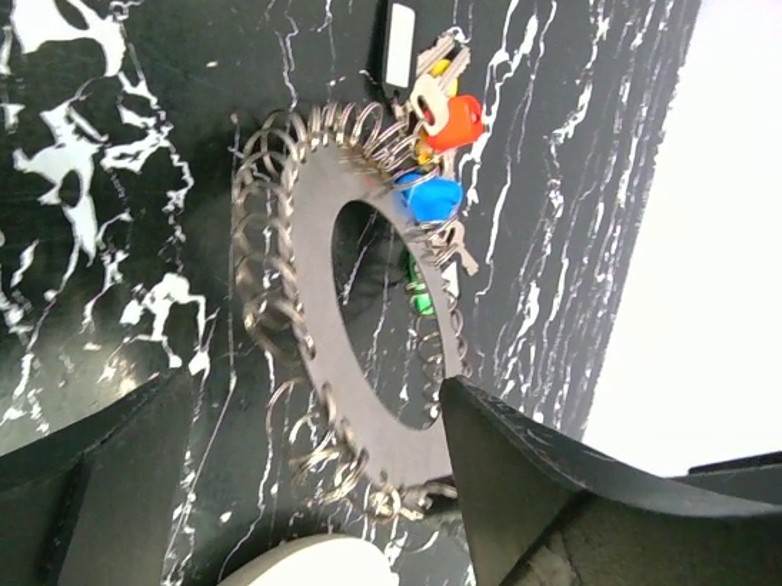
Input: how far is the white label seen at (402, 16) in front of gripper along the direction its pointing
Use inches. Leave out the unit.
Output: 5.9
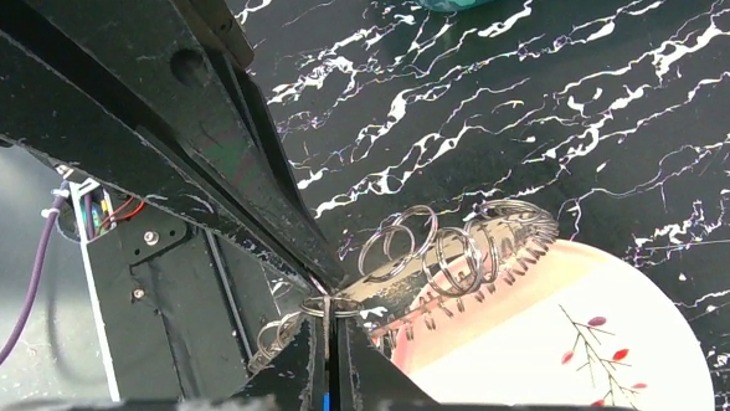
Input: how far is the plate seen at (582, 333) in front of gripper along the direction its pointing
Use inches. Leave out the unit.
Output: 3.8
